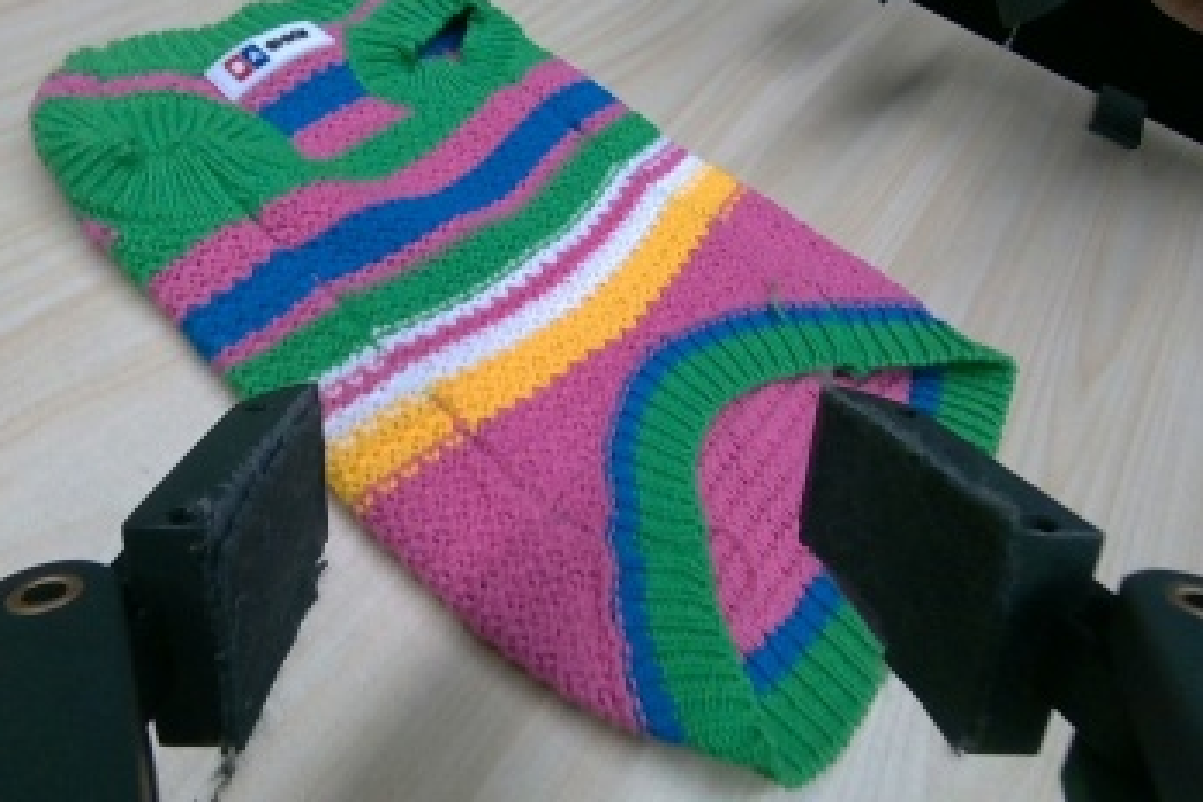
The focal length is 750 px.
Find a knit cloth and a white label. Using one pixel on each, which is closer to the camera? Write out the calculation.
Knit cloth: at (416, 233), depth ≈ 19.8 cm
White label: at (278, 46), depth ≈ 22.6 cm
Compare the depths: 19.8 < 22.6
Closer: knit cloth
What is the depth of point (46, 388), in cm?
16.5
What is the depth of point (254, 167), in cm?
19.2
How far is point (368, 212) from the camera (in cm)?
19.5
